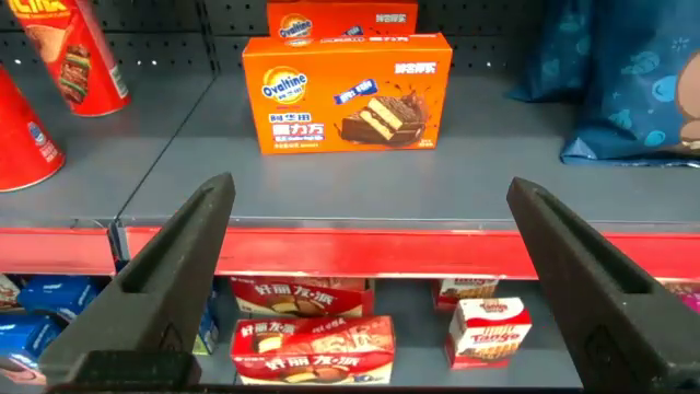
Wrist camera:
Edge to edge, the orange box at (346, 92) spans 11 centimeters.
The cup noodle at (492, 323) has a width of 11 centimeters.
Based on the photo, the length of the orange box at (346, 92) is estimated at 18 centimeters.
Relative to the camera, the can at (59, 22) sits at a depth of 37 centimeters.
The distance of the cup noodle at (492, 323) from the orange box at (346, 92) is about 41 centimeters.
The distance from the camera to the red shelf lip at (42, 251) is 30 centimeters.
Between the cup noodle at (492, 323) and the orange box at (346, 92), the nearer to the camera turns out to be the orange box.
